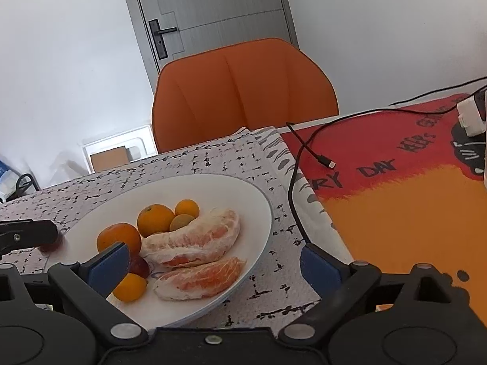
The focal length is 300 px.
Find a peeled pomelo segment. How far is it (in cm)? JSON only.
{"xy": [204, 281], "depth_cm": 18.9}
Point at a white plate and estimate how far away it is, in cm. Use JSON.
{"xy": [210, 191], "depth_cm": 29.3}
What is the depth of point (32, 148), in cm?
168.9
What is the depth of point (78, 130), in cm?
167.2
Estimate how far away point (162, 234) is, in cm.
23.6
